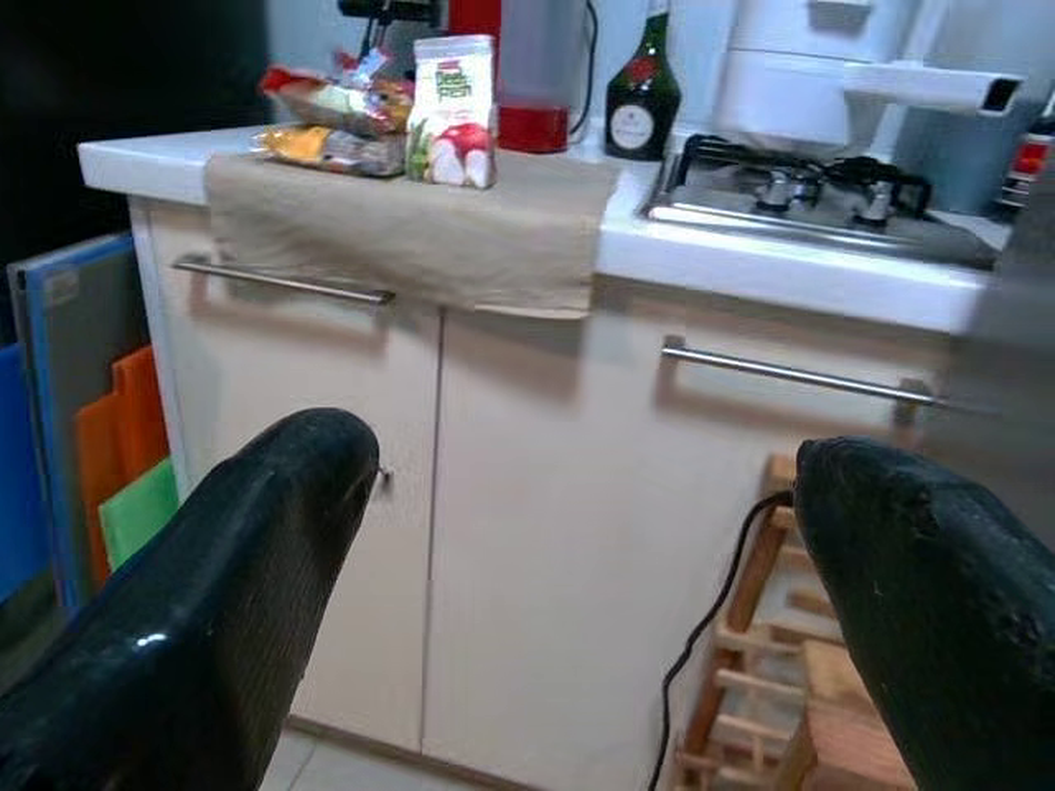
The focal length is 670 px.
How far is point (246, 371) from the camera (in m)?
0.646
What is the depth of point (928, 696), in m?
0.072
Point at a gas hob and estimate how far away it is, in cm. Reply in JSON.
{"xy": [808, 196], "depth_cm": 60.1}
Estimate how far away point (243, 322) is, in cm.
62.2
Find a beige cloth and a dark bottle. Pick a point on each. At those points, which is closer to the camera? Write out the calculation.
Beige cloth: pixel (414, 223), depth ~ 52.5 cm
Dark bottle: pixel (638, 101), depth ~ 87.9 cm
Depths: 52.5 < 87.9
Closer: beige cloth
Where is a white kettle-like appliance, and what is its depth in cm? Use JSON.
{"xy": [825, 68], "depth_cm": 72.2}
